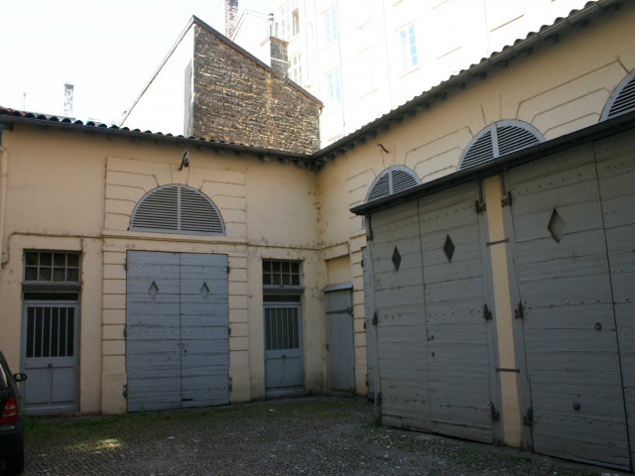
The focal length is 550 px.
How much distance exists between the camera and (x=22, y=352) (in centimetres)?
969

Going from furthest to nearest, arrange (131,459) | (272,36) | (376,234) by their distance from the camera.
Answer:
(272,36)
(376,234)
(131,459)

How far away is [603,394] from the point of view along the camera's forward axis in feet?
17.1

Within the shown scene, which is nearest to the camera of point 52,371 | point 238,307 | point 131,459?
point 131,459

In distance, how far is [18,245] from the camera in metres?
9.84

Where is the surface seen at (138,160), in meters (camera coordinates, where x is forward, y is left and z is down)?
(11.21, 3.65, -1.59)

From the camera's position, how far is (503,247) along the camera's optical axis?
21.0ft

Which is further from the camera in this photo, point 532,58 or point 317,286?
point 317,286

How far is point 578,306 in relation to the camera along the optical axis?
5535mm

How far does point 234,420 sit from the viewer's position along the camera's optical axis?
9.23 m

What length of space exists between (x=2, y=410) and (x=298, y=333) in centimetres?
738

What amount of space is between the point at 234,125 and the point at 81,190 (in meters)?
5.75

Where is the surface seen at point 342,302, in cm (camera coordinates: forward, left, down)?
(1214, -55, 142)

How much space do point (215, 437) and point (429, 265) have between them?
3892 mm

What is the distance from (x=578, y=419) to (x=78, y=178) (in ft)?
30.5

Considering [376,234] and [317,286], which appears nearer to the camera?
[376,234]

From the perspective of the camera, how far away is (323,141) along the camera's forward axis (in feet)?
97.7

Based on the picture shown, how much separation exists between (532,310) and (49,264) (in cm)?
848

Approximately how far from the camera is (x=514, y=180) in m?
6.37

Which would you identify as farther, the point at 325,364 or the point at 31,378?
the point at 325,364

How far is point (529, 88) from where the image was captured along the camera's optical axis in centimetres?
856

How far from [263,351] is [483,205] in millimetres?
6731

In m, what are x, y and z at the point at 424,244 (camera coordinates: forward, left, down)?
(7.43, -1.42, 0.09)
